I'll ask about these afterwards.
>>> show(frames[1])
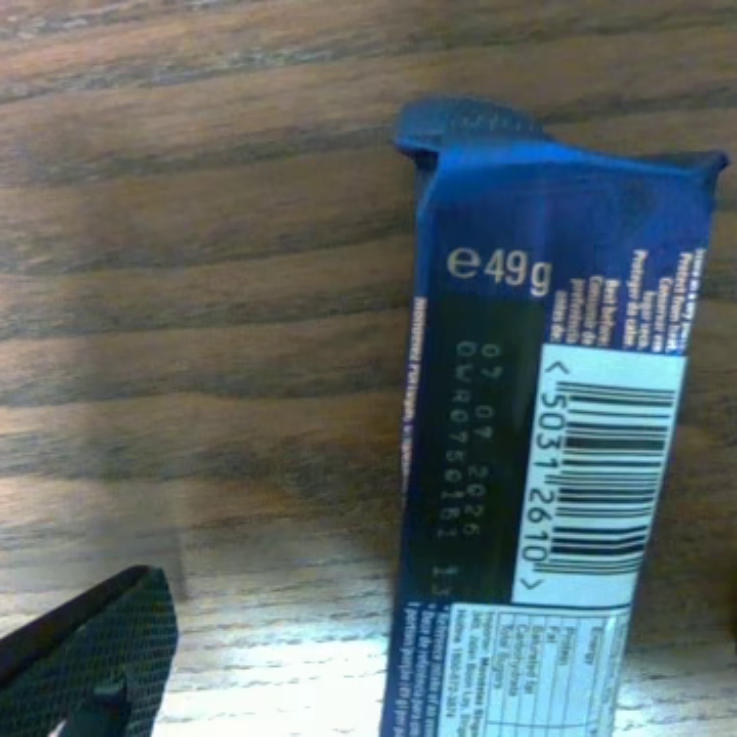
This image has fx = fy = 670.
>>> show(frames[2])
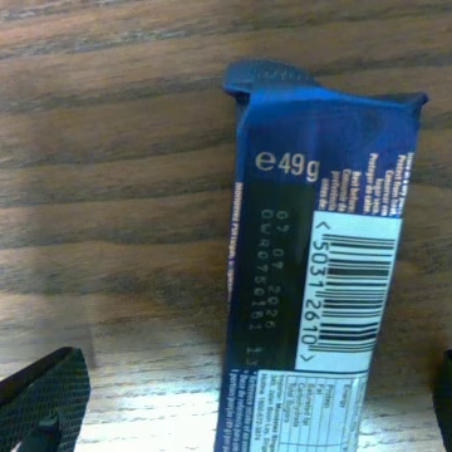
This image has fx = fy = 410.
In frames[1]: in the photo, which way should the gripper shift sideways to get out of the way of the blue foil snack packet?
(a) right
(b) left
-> b
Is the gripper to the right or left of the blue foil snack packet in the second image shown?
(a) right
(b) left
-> b
